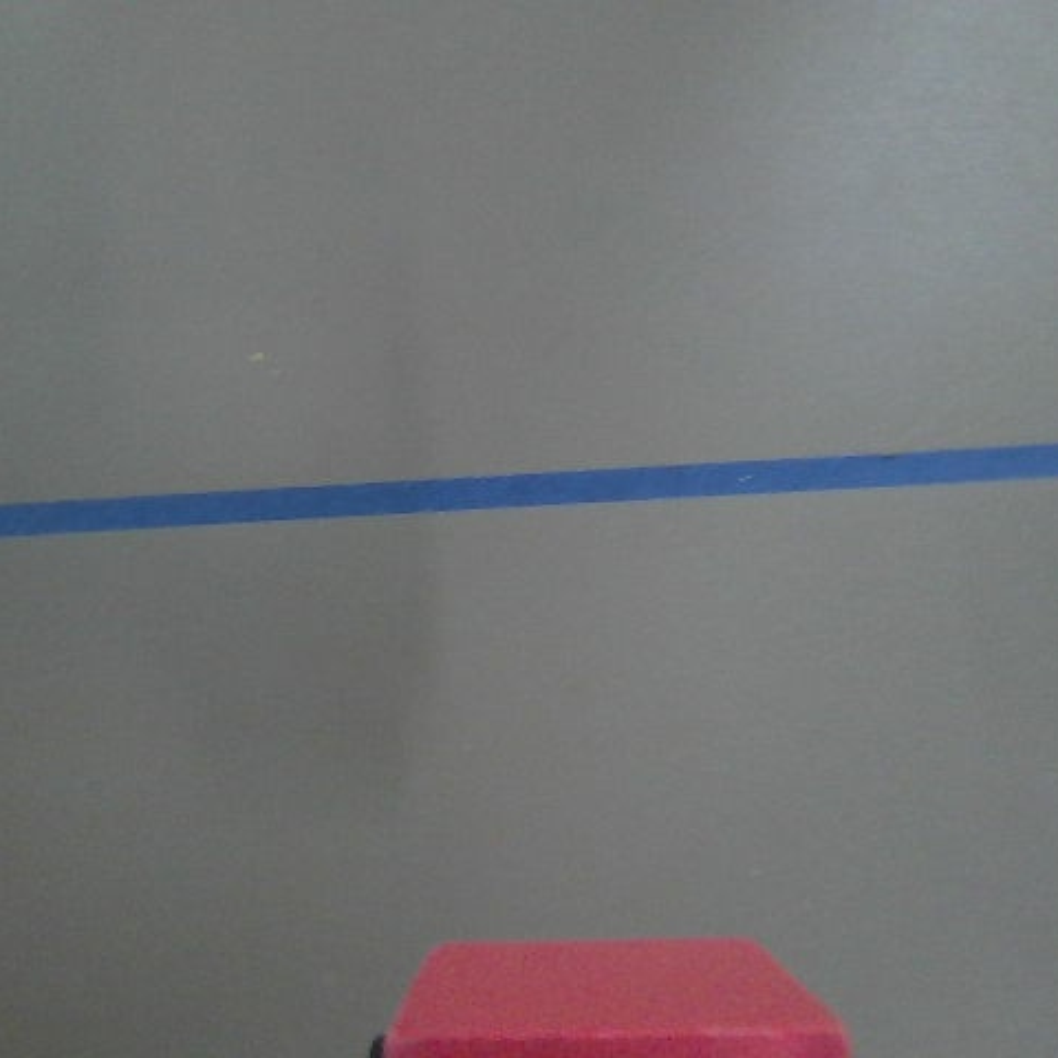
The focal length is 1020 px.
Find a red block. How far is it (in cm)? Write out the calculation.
Pixel: (560, 997)
Edges: (406, 998), (814, 998)
Apparent size = 814 - 406 = 408 px
True size ≈ 5.4 cm
Distance = focal length × true size / apparent size = 1020 × 5.4 / 408 = 13.5 cm
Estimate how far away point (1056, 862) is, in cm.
28.7
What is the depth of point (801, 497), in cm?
30.5
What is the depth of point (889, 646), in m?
0.297
